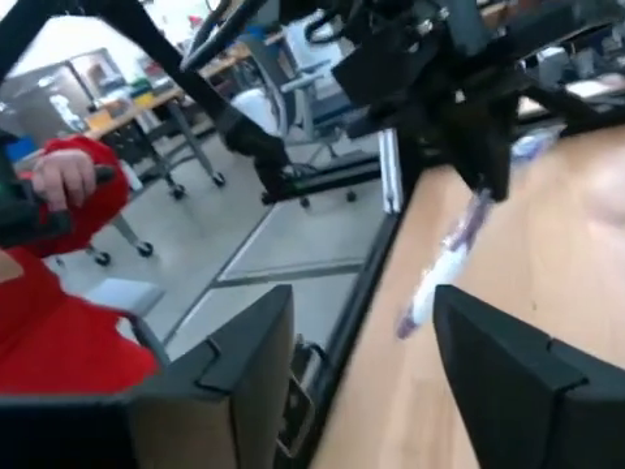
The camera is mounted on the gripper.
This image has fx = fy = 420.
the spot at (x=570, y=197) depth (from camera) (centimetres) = 40.4
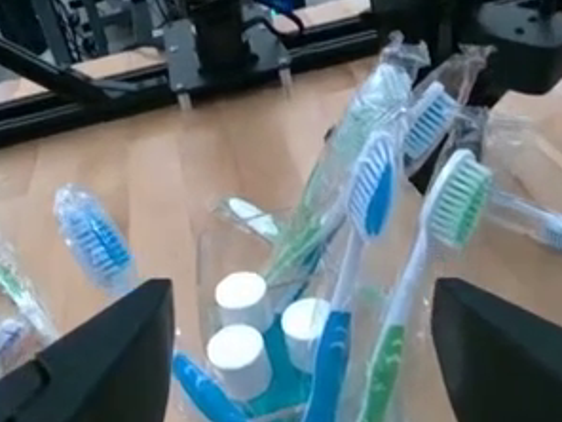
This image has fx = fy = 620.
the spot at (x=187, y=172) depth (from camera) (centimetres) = 52.8
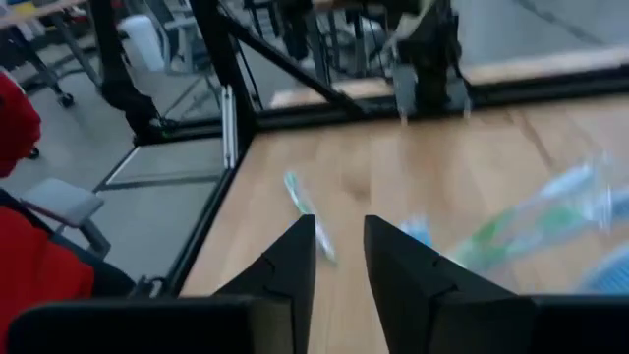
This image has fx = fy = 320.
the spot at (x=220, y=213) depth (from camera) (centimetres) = 48.7
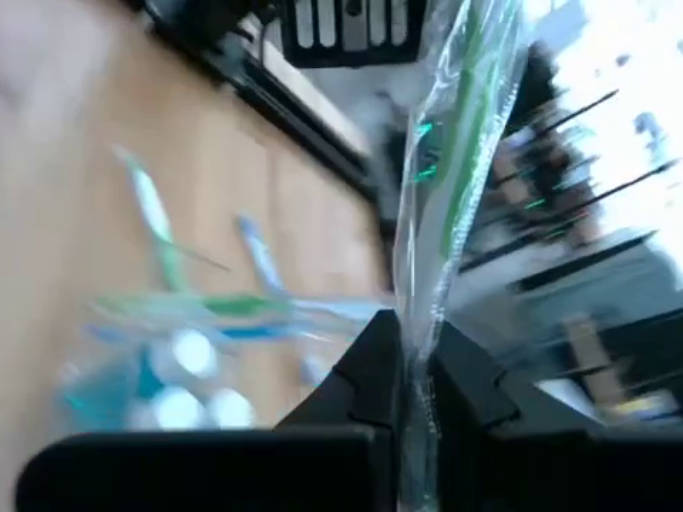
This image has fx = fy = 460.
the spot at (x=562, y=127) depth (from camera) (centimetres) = 335.3
